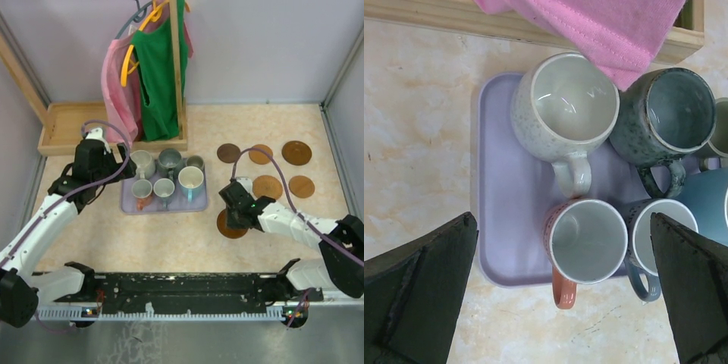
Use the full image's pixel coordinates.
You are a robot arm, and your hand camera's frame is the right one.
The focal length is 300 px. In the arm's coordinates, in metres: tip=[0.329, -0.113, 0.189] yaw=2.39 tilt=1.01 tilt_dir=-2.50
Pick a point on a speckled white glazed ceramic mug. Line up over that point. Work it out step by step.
Speckled white glazed ceramic mug: at (566, 94)
Where the gripper would land: (522, 218)
Gap right in the image ≈ 0.041 m
Gap up in the image ≈ 0.129 m
Image right, in the arm's axes = (cos(yaw), sin(yaw)) = (cos(2.39), sin(2.39)) = (-0.731, 0.683)
Image up, in the arm's axes = (-sin(yaw), cos(yaw)) = (-0.683, -0.731)
Move = gap right · image right + gap up · image up = 0.041 · (-0.731, 0.683) + 0.129 · (-0.683, -0.731) = (-0.118, -0.066) m
Goal = tip + move = (0.329, -0.113) + (-0.118, -0.066) = (0.211, -0.179) m
Distance to move = √((-0.118)² + (-0.066)²) = 0.135 m
Lined up before the move (within 0.02 m)? 0.135 ≥ 0.02, so no
